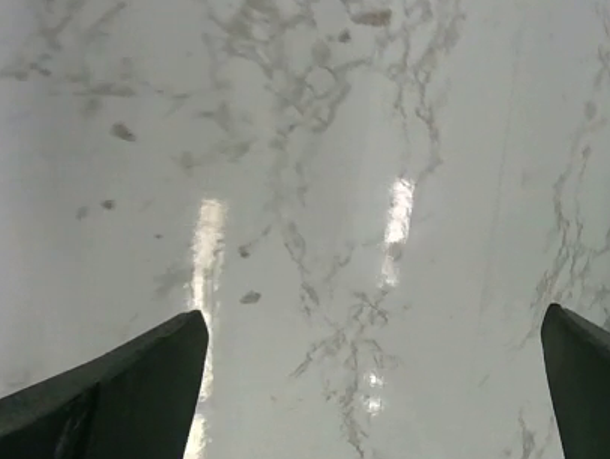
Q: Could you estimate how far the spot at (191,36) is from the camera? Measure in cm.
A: I'd estimate 28.9 cm.
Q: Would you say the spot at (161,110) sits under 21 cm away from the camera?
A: No.
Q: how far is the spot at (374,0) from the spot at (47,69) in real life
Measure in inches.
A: Straight line: 6.7 in.
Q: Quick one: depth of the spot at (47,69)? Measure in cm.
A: Maybe 26.5 cm.
